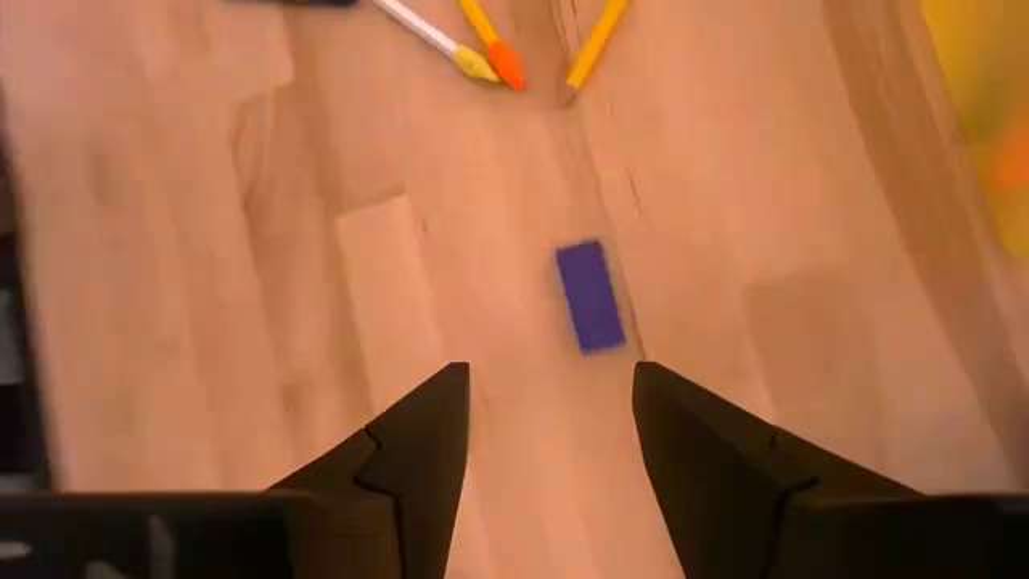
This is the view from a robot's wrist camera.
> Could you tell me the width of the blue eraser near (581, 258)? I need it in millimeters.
19 millimeters
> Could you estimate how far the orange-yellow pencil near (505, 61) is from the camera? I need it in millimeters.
243 millimeters
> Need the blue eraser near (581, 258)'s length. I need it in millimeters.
48 millimeters
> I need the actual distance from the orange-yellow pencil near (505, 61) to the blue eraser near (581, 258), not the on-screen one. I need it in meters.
0.098 meters
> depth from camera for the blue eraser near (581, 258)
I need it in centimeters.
23.7 centimeters
